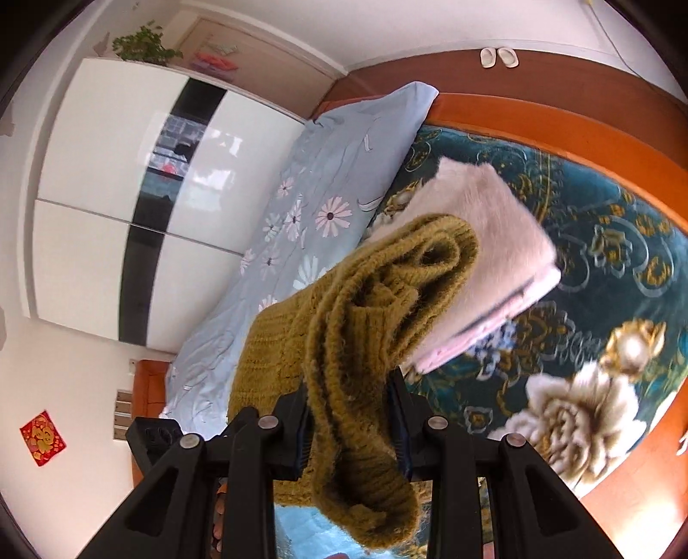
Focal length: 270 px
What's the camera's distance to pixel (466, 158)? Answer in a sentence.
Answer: The depth of pixel (466, 158) is 18.5 inches.
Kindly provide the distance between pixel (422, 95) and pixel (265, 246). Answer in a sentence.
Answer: Pixel (422, 95) and pixel (265, 246) sit about 35.7 inches from each other.
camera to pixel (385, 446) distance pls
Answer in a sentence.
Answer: From where the picture was taken, pixel (385, 446) is about 3.5 inches away.
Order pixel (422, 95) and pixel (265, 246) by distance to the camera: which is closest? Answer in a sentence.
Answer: Out of pixel (422, 95) and pixel (265, 246), closest to the camera is pixel (422, 95).
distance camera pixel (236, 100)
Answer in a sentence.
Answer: The camera's distance to pixel (236, 100) comes out to 42.0 inches.
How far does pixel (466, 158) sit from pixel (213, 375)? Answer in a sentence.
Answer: The distance separating pixel (213, 375) and pixel (466, 158) is roughly 50.3 inches.
